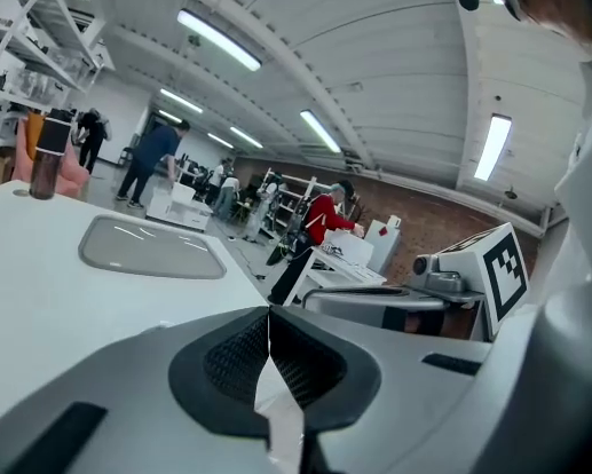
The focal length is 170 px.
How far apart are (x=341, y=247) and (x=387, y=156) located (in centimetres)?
286.8

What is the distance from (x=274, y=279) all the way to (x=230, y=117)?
4785 millimetres

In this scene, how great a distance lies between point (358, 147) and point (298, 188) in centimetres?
189.0

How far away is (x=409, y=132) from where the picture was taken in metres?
2.273

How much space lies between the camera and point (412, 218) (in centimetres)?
324.3

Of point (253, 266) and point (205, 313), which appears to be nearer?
point (205, 313)

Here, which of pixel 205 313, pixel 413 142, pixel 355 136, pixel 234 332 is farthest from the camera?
pixel 355 136

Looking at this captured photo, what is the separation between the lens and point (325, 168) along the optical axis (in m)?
4.462

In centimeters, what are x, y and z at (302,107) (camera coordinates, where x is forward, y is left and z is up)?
(278.6, -20.3, 246.1)

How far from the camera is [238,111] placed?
3714 millimetres

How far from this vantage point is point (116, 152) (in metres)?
3.228

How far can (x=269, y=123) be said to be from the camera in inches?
142.98

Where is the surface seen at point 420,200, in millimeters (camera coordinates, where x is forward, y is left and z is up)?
(3182, -2567, 672)

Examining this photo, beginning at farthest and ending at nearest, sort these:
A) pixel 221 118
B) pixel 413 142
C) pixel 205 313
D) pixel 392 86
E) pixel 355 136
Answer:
1. pixel 221 118
2. pixel 355 136
3. pixel 413 142
4. pixel 392 86
5. pixel 205 313

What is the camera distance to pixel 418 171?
3.200 m

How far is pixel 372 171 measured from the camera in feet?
11.737

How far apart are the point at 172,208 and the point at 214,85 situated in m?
2.747

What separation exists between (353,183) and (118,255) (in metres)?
4.356

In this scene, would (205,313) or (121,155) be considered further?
(121,155)

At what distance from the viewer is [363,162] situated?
11.917 ft

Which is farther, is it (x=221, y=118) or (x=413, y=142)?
(x=221, y=118)

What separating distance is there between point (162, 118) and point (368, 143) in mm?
6517

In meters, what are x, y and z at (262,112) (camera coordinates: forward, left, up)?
(3.385, 0.704, 2.903)
